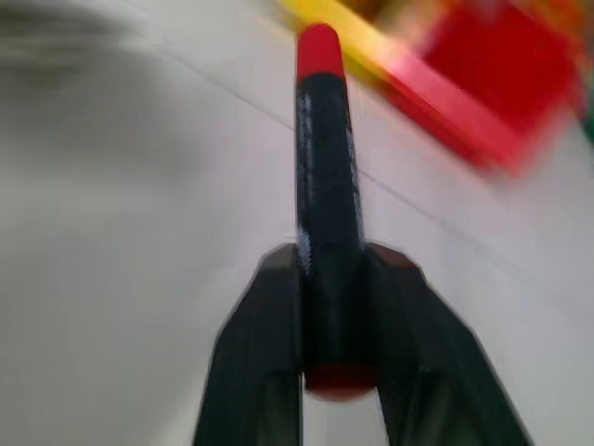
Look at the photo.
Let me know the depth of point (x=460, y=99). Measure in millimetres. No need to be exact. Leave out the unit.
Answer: 270
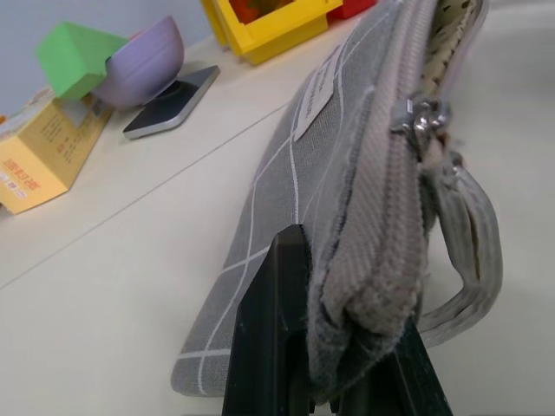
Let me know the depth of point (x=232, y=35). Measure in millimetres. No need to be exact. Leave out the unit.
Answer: 364
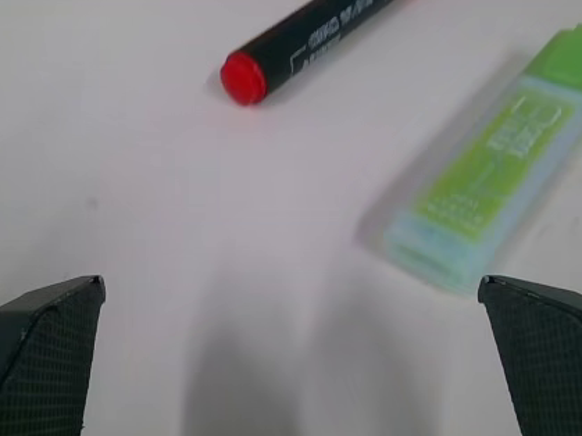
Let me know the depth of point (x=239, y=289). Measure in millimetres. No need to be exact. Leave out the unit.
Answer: 145
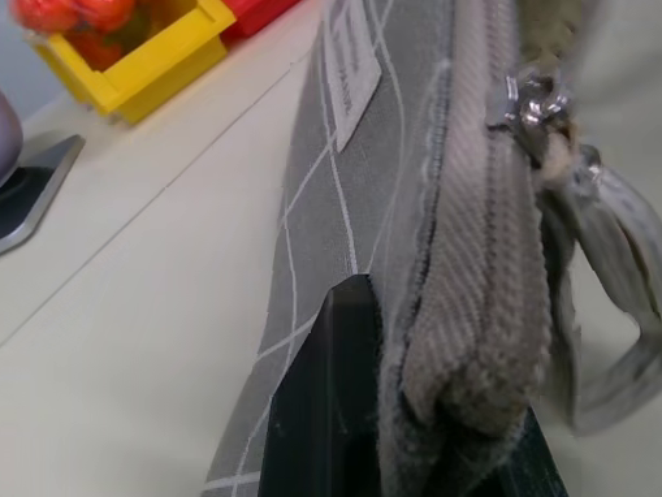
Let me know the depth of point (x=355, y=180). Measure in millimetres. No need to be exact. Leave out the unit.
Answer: 115
